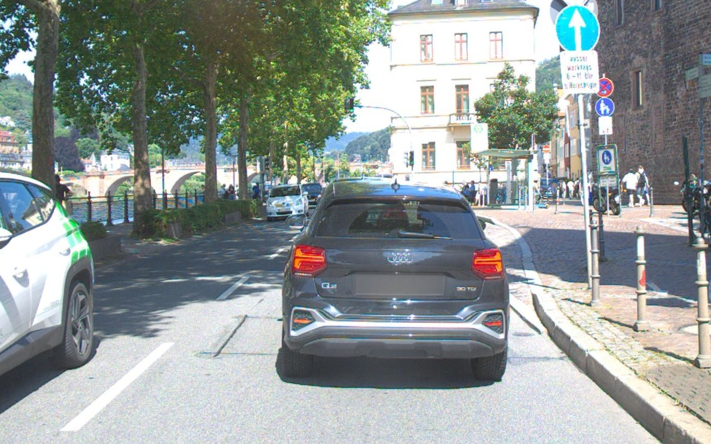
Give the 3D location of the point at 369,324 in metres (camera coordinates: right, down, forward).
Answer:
(0.10, 0.69, 6.32)

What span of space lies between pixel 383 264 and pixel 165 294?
23.2 ft

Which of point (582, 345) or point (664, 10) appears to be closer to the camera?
point (582, 345)

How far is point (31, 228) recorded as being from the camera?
20.8ft

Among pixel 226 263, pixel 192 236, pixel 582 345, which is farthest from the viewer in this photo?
pixel 192 236

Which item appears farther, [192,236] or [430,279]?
[192,236]

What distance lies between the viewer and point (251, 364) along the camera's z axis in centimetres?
731

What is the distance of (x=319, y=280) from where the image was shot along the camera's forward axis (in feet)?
21.2

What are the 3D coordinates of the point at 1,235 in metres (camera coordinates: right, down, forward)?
(-2.42, 0.09, 6.19)

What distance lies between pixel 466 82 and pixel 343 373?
63249mm

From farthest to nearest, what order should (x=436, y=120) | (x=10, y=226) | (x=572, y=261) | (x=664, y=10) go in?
(x=436, y=120) > (x=664, y=10) > (x=572, y=261) > (x=10, y=226)

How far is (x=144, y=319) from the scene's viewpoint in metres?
10.4

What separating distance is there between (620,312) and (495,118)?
34988 mm

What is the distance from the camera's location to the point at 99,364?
25.4ft

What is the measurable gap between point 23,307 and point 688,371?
15.6 ft

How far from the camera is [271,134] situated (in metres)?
76.0

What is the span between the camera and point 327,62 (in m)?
42.4

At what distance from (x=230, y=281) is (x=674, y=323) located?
756cm

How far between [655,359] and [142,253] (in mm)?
16216

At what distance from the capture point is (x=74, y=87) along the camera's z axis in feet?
123

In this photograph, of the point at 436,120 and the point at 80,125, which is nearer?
the point at 80,125

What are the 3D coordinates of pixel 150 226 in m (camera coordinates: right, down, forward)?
(-6.18, 0.13, 27.08)

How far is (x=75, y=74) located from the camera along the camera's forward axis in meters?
32.7
